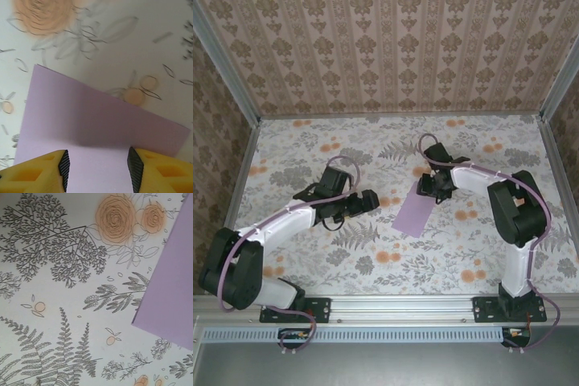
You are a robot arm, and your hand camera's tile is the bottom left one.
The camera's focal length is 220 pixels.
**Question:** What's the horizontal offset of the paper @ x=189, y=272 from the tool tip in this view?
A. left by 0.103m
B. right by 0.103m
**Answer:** B

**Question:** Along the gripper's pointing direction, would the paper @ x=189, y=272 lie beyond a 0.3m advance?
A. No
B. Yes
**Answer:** A

